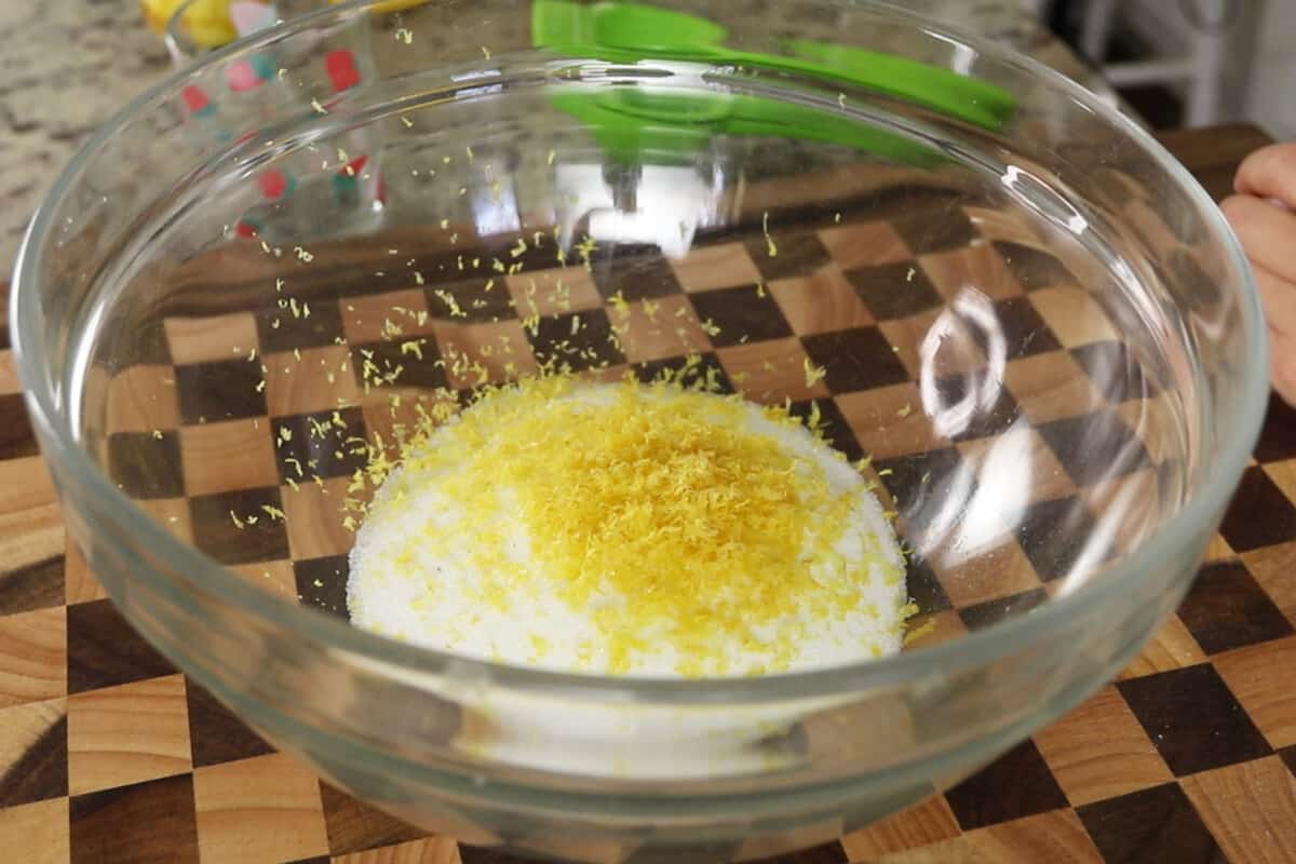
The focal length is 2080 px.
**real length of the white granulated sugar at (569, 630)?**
approximately 5.1 inches

